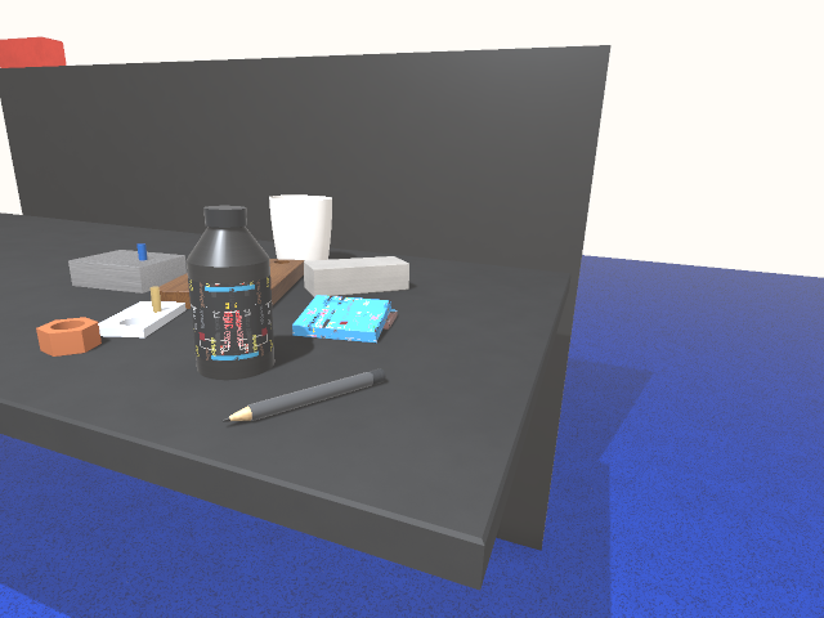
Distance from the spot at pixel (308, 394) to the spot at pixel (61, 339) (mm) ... 231
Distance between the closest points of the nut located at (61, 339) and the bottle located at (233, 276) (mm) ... 103
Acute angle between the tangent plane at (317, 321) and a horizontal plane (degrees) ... 11
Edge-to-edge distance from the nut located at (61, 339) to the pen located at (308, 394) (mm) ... 194
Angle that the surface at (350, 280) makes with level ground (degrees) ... 90
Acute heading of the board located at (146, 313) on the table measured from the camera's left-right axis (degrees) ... 90
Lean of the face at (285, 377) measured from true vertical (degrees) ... 90
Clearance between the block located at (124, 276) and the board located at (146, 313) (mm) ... 69
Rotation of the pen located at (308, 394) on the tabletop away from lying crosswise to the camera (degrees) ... 38
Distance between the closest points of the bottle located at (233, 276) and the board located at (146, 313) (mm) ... 86
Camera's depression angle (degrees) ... 17
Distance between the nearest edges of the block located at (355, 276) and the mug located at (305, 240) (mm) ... 98
